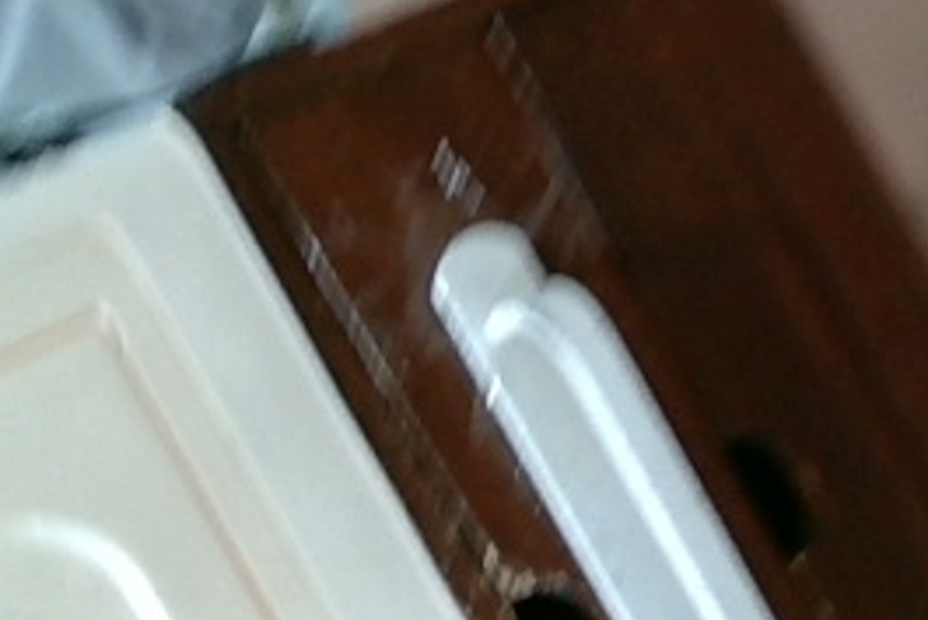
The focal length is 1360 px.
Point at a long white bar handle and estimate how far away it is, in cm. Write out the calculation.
Position in the image: (646, 569)
Opposite edges: (598, 595), (724, 525)
Apparent span = √((724 - 598)² + (595 - 525)²) = 144 px
True span ≈ 3.9 cm
Depth = focal length × true span / apparent span = 1360 × 3.9 / 144 = 36.8 cm
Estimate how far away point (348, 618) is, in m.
0.332
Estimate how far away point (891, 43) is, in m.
0.459
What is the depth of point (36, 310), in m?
0.314
